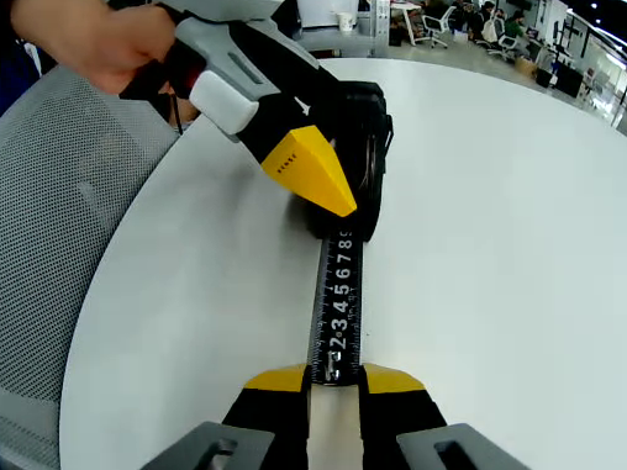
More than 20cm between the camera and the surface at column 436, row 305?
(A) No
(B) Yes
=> (A) No
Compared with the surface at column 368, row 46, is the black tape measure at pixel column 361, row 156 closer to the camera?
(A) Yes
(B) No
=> (A) Yes
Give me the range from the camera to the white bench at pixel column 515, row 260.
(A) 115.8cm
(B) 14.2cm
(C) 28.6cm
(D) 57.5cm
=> (B) 14.2cm
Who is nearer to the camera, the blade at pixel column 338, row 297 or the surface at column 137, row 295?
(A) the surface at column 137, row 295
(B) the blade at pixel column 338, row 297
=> (B) the blade at pixel column 338, row 297
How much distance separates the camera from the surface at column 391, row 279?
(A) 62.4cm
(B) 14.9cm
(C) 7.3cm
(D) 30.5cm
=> (B) 14.9cm
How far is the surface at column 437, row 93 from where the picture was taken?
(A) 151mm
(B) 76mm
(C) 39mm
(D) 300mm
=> (D) 300mm
